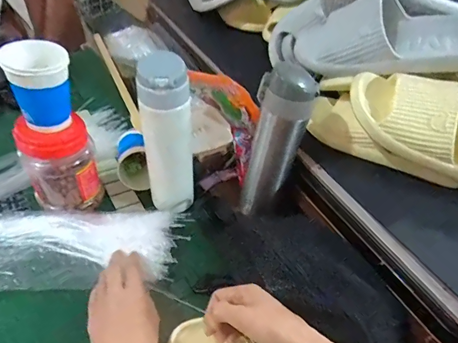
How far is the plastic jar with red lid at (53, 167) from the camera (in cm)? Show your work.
Edges: (72, 112), (72, 209)
Real size ≈ 13.3 cm
Size in the image = 209 - 112 = 97 px
Focal length ≈ 390 px
Distance = focal length × real size / size in the image = 390 × 13.3 / 97 = 53.5 cm
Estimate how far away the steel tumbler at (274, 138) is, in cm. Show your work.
Edges: (298, 64), (246, 214)
Real size ≈ 22.0 cm
Size in the image = √((298 - 246)² + (214 - 64)²) = 159 px
Distance = focal length × real size / size in the image = 390 × 22.0 / 159 = 54.0 cm
